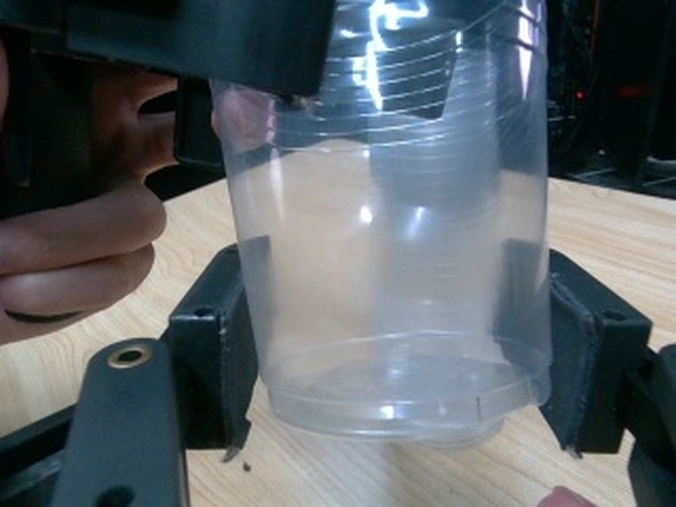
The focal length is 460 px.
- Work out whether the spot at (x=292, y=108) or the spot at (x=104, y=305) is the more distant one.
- The spot at (x=104, y=305)
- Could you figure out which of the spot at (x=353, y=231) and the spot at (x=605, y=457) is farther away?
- The spot at (x=605, y=457)
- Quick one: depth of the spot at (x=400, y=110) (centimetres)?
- 6.4 cm
